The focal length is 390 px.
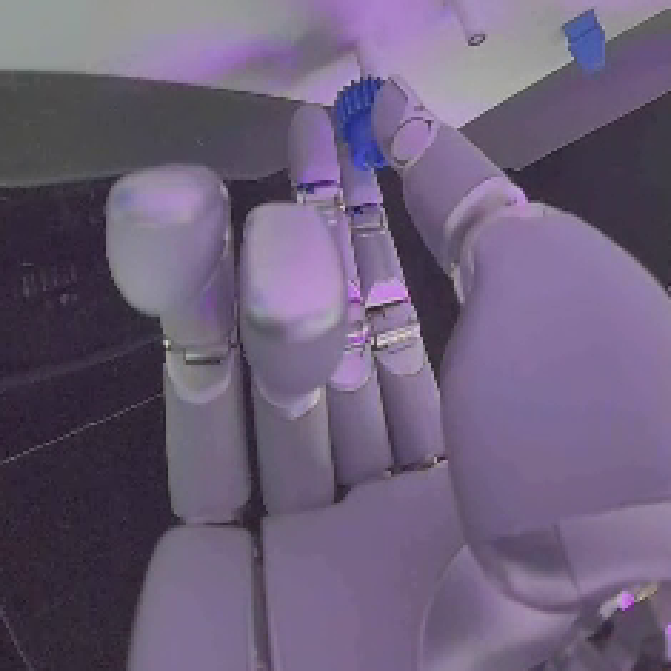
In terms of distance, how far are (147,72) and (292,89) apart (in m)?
0.063

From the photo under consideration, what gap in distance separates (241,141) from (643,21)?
0.848ft

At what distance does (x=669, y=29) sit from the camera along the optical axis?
0.561 ft

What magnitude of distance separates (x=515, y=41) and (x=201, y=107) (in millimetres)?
157

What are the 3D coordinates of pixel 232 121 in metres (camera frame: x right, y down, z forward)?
(-0.049, -0.072, 0.160)

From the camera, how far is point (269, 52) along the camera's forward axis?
12.2 cm

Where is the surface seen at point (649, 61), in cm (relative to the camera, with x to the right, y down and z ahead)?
(28.2, -20.0, 22.9)

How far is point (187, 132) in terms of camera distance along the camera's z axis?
15.6 cm

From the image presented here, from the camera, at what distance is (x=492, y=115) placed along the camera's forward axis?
0.883ft

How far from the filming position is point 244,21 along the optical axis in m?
0.102

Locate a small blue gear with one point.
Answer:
[358,115]

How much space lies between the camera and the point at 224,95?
138 mm

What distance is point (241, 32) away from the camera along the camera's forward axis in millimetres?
107

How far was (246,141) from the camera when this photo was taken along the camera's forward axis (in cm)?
18.4
